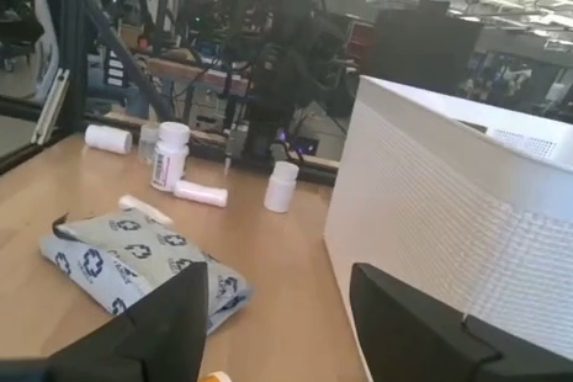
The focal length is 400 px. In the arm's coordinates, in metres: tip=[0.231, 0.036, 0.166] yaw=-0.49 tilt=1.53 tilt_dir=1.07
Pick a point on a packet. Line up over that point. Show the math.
Packet: at (139, 266)
Spot straight below the gripper: below the picture
Gap right in the picture ≈ -0.069 m
Gap up in the picture ≈ 0.201 m
Picture right, in the arm's axes = (cos(yaw), sin(yaw)) = (cos(-0.49), sin(-0.49)) = (0.882, -0.471)
Picture up, in the arm's axes = (-sin(yaw), cos(yaw)) = (0.471, 0.882)
Move = gap right × picture right + gap up × picture up = -0.069 × (0.882, -0.471) + 0.201 × (0.471, 0.882) = (0.034, 0.210) m
New position = tip + move = (0.231, 0.036) + (0.034, 0.210) = (0.265, 0.246) m
Length of the move = √(0.034² + 0.210²) = 0.213 m
Lined up before the move (within 0.02 m)? 0.213 ≥ 0.02, so no
